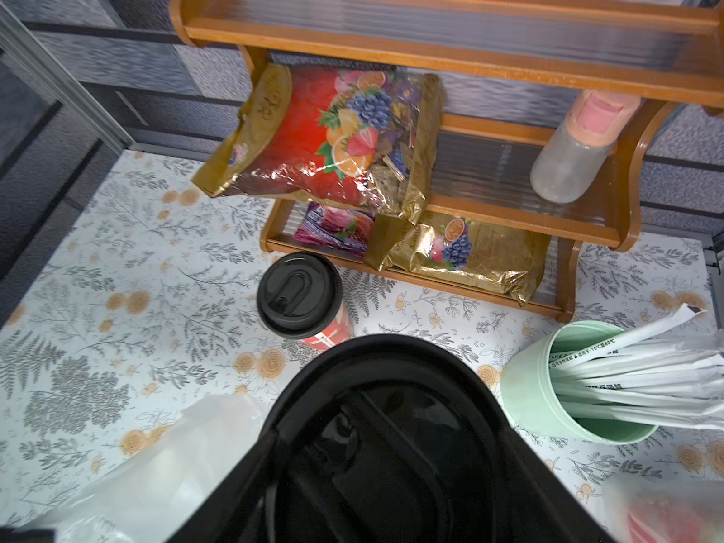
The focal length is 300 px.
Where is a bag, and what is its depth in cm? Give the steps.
Location: (334, 140)
Edges: (240, 125), (436, 150)
Span in pixels = √((436 − 240)² + (150 − 125)²) = 198 px
Actual span ≈ 23.3 cm
Depth = focal length × actual span / span in pixels = 300 × 23.3 / 198 = 35.3 cm
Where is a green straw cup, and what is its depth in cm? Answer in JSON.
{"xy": [530, 400], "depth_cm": 33.6}
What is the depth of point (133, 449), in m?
0.422
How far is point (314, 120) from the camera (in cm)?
34.4
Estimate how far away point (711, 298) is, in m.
0.465
